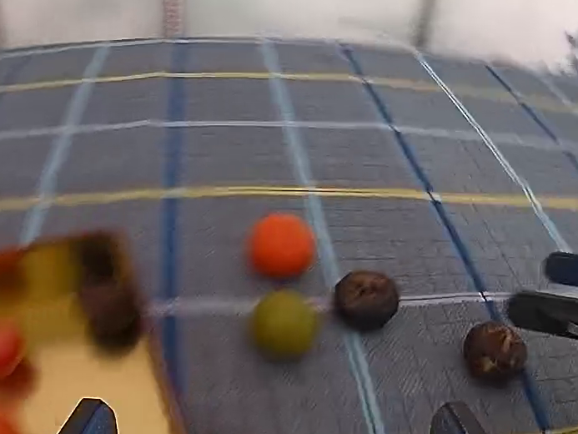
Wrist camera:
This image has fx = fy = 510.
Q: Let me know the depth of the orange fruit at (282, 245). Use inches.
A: 12.2 in.
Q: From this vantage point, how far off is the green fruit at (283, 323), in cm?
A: 26.8 cm.
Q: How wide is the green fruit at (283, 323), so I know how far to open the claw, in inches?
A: 1.5 in.
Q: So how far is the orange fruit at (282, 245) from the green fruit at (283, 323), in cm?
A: 6.0 cm.
